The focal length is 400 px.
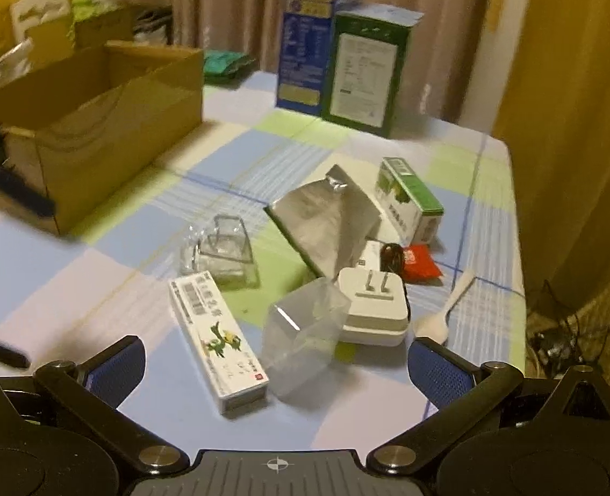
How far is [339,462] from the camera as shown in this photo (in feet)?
0.187

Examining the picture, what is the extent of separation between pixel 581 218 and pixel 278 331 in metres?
0.850

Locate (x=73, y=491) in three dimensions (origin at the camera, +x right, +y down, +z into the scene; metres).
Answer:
(-0.032, 0.035, 0.042)

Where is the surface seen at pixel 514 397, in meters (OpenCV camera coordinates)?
(0.047, 0.033, 0.077)

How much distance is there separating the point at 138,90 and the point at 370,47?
368mm

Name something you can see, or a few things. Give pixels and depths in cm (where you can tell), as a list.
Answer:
- green-and-white carton [410,200]: 44.7 cm
- silver foil pouch [327,216]: 36.4 cm
- red packet [421,264]: 42.1 cm
- white plastic spoon [445,307]: 39.4 cm
- open cardboard box [90,125]: 38.5 cm
- clear plastic case [305,345]

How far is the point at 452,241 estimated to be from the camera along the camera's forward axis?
0.484 meters

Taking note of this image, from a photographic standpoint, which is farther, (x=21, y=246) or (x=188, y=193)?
(x=188, y=193)

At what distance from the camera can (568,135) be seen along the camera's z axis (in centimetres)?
68.9

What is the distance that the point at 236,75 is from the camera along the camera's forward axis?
84.2 cm

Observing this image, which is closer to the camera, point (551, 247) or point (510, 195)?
point (510, 195)

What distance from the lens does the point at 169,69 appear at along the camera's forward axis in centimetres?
49.4

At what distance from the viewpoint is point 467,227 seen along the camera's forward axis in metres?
0.511

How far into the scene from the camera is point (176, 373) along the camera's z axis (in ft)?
1.002

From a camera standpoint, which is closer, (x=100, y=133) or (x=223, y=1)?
(x=100, y=133)

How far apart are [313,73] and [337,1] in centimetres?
13.9

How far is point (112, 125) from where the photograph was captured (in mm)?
422

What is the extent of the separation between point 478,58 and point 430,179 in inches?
39.88
